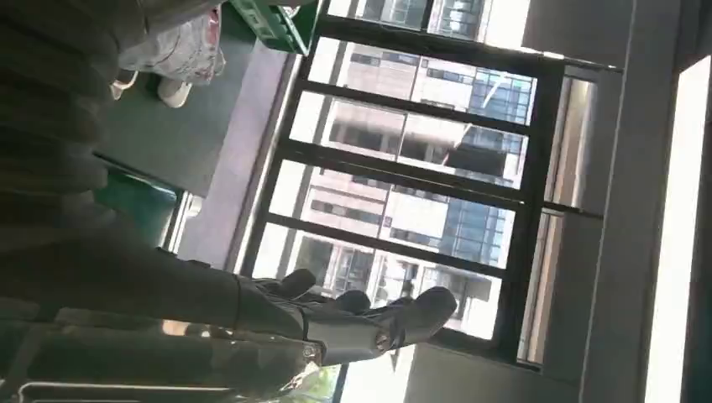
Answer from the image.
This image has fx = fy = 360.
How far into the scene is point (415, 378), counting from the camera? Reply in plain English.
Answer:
Around 247 centimeters.
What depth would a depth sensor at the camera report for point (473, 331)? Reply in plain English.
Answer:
Its depth is about 256 centimeters.
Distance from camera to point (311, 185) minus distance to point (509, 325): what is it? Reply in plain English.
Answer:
About 45 centimeters.
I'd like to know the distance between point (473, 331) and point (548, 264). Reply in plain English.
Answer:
Close to 70 centimeters.
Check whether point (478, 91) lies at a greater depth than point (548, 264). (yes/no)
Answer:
Yes
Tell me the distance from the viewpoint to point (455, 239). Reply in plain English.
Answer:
I'd say 274 centimeters.
